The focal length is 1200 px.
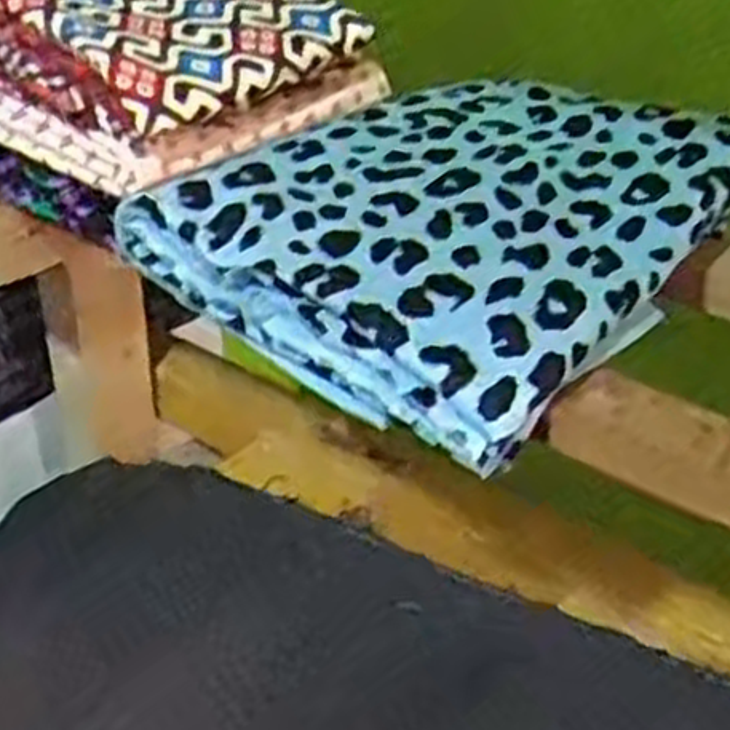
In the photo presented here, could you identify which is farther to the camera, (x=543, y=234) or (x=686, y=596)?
(x=686, y=596)

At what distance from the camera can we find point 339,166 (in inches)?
22.19

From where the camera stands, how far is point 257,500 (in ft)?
2.374

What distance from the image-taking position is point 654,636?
2.186 feet

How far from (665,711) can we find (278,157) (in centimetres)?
32.3

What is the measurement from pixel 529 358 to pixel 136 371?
17.05 inches

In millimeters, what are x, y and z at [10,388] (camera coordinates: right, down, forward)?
(-257, 17, 860)

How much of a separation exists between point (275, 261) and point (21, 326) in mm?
430

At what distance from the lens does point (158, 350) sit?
33.08 inches

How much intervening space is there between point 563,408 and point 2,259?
35.4cm

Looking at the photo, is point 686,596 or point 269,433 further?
point 269,433

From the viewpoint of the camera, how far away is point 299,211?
0.518 metres

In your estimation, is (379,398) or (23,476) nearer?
(379,398)

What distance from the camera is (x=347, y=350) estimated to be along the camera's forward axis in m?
0.466

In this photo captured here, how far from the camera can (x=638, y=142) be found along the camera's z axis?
60.3 centimetres

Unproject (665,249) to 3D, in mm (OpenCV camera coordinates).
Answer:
(132, -50, 527)

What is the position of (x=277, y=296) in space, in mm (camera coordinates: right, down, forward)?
(-35, -28, 480)

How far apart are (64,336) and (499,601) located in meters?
0.338

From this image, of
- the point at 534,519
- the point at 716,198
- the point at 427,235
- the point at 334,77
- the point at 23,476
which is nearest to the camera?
the point at 427,235

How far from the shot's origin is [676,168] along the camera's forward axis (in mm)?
583

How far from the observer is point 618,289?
502 millimetres

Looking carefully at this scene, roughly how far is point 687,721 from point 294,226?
0.300 metres

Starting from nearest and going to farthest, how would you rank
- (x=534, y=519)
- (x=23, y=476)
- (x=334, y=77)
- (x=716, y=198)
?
(x=716, y=198), (x=334, y=77), (x=534, y=519), (x=23, y=476)
